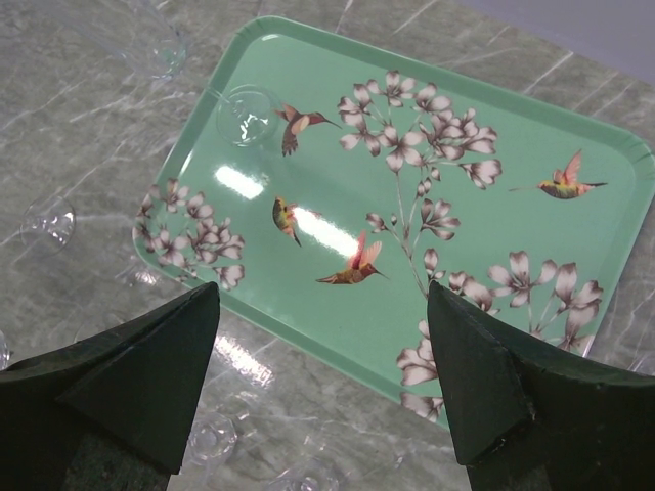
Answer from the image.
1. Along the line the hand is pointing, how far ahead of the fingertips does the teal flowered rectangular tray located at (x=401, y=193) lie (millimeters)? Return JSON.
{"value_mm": 211}
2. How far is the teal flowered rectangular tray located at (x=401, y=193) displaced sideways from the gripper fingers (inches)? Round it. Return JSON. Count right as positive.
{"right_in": 3}
